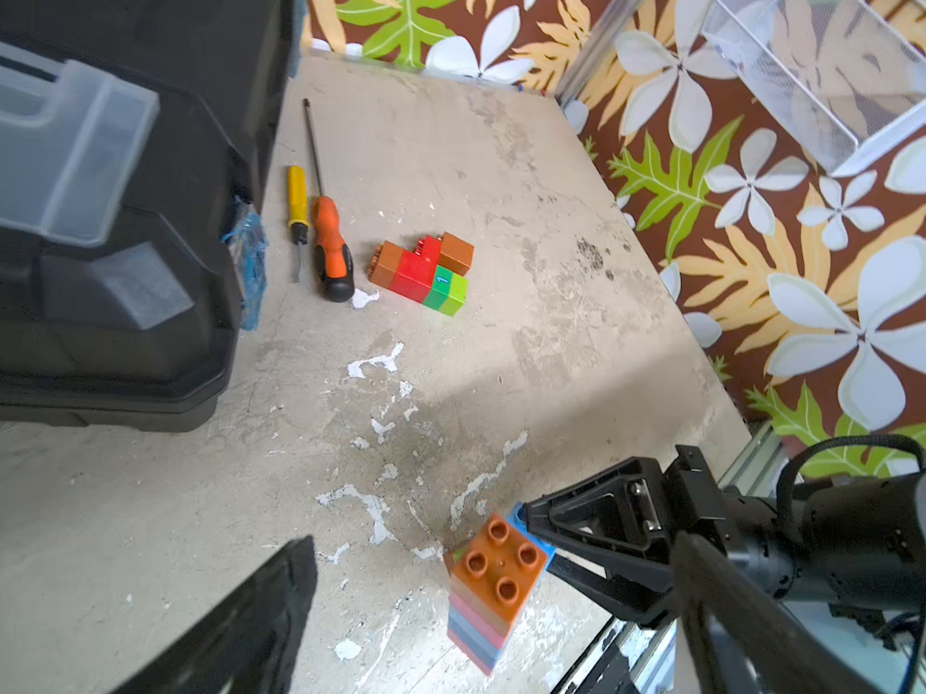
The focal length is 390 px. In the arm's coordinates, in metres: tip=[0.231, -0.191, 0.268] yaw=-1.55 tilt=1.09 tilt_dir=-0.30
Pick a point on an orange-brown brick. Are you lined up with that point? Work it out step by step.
Orange-brown brick: at (498, 565)
Where the gripper would land, going straight down: (319, 580)
Error right in the image ≈ 0.043 m
Error up in the image ≈ 0.002 m
Image right, in the arm's axes = (cos(yaw), sin(yaw)) = (cos(-1.55), sin(-1.55)) = (0.021, -1.000)
Image up, in the arm's axes = (-sin(yaw), cos(yaw)) = (1.000, 0.021)
Move = error right · image right + error up · image up = 0.043 · (0.021, -1.000) + 0.002 · (1.000, 0.021) = (0.003, -0.043) m
New position = tip + move = (0.231, -0.191) + (0.003, -0.043) = (0.234, -0.234) m
Length of the move = √(0.003² + (-0.043)²) = 0.043 m
Lined up (within 0.02 m)? 0.043 ≥ 0.02, so no
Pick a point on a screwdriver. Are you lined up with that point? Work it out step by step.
Screwdriver: at (297, 177)
Where the gripper would land, going straight down: (319, 580)
Error right in the image ≈ -0.096 m
Error up in the image ≈ 0.328 m
Image right, in the arm's axes = (cos(yaw), sin(yaw)) = (cos(-1.55), sin(-1.55)) = (0.021, -1.000)
Image up, in the arm's axes = (-sin(yaw), cos(yaw)) = (1.000, 0.021)
Move = error right · image right + error up · image up = -0.096 · (0.021, -1.000) + 0.328 · (1.000, 0.021) = (0.326, 0.103) m
New position = tip + move = (0.231, -0.191) + (0.326, 0.103) = (0.557, -0.088) m
Length of the move = √(0.326² + 0.103²) = 0.342 m
Lined up (within 0.02 m)? 0.342 ≥ 0.02, so no
